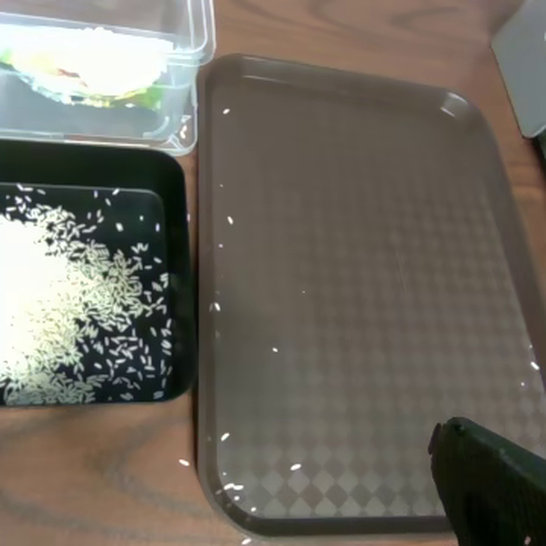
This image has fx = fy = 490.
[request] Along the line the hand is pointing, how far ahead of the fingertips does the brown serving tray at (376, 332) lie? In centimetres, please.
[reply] 25.3
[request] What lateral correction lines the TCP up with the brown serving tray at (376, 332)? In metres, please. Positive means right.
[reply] 0.135
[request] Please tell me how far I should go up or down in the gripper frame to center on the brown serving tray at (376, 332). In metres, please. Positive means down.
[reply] 0.137
